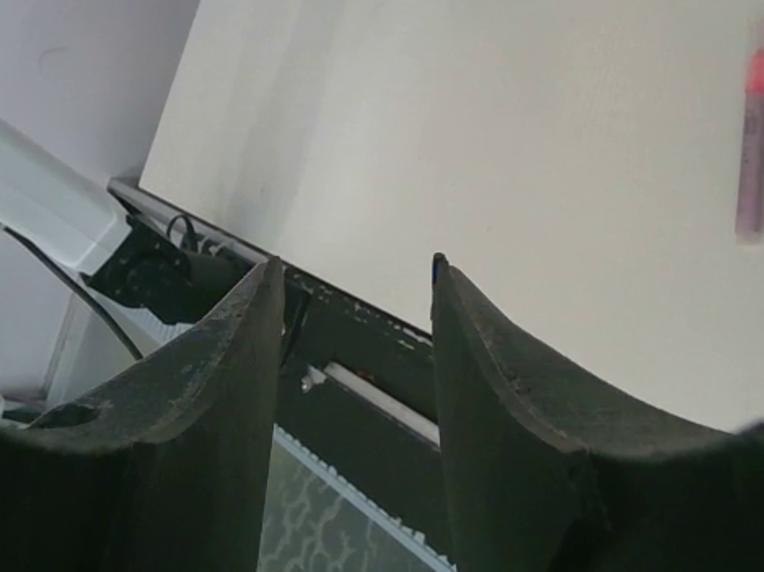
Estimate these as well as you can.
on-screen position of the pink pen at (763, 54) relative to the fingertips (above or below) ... Above
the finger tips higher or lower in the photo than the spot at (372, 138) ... Lower
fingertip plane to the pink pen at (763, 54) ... 21.4 cm
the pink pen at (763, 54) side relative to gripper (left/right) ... Right
